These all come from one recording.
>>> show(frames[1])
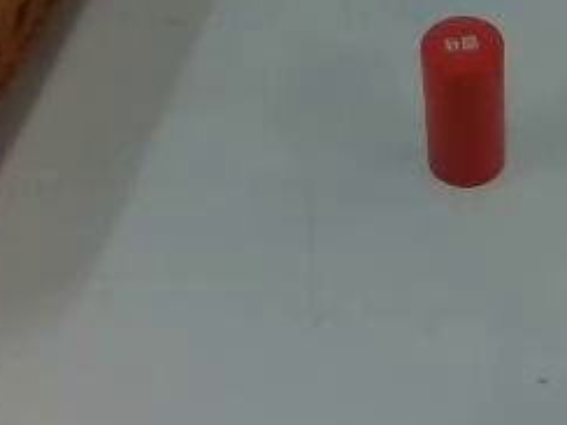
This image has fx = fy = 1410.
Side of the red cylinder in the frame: right.
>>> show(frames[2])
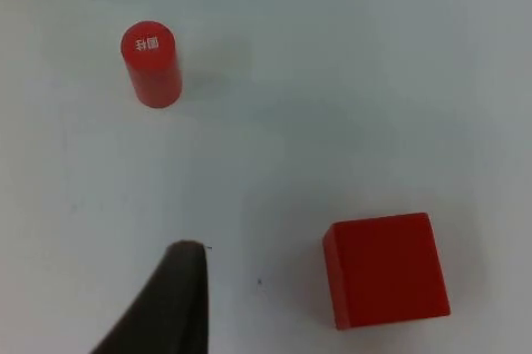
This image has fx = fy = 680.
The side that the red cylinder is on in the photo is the left.
